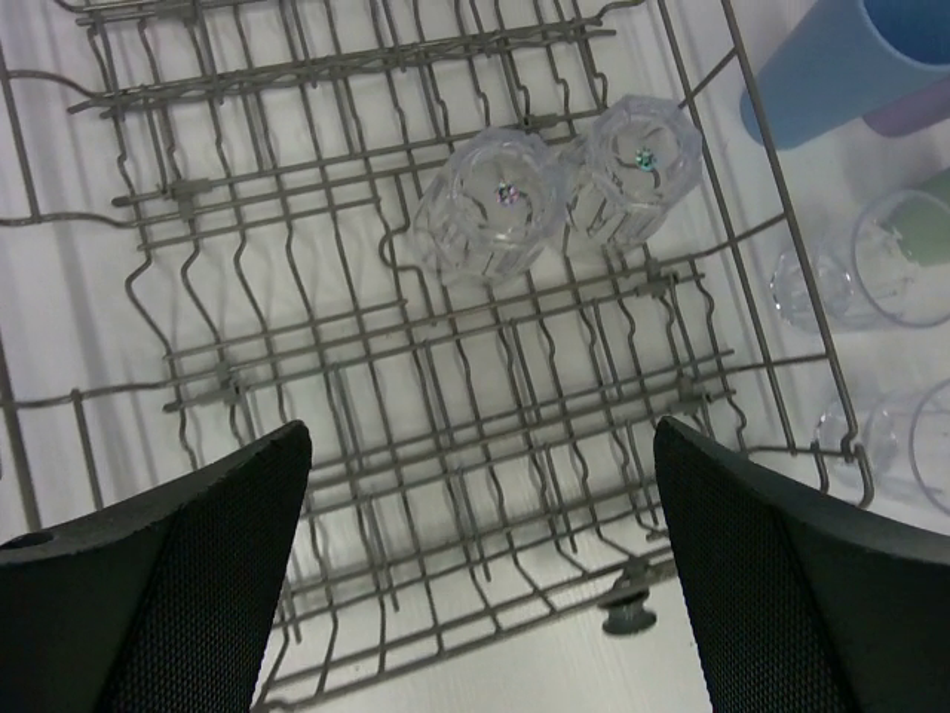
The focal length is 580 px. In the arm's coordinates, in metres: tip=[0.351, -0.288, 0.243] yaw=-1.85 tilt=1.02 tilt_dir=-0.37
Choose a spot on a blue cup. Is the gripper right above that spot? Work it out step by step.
Blue cup: at (855, 55)
Going straight down, the gripper lands at: (426, 435)
Gap right in the image: about 0.227 m
Gap up in the image: about 0.207 m
Image right, in the arm's axes = (cos(yaw), sin(yaw)) = (cos(-1.85), sin(-1.85)) = (-0.276, -0.961)
Image up, in the arm's axes = (-sin(yaw), cos(yaw)) = (0.961, -0.276)
Move = gap right * image right + gap up * image up = 0.227 * (-0.276, -0.961) + 0.207 * (0.961, -0.276) = (0.136, -0.275) m
Goal = tip + move = (0.351, -0.288) + (0.136, -0.275) = (0.487, -0.563) m
Length of the move = sqrt(0.136^2 + (-0.275)^2) = 0.307 m
Lined up (within 0.02 m)? 0.307 >= 0.02, so no
